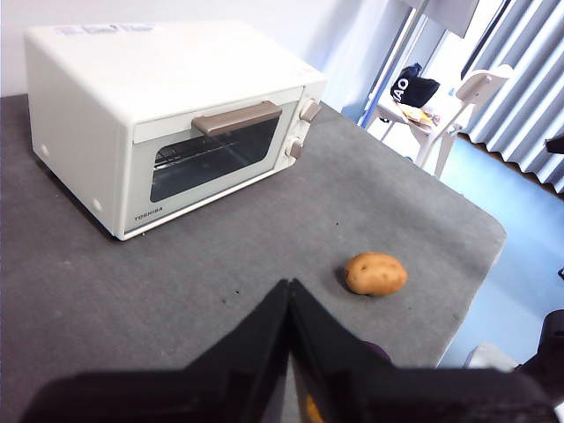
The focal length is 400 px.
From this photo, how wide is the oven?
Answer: approximately 11.0 in
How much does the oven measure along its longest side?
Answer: approximately 16.0 in
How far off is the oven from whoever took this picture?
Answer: approximately 16.9 in
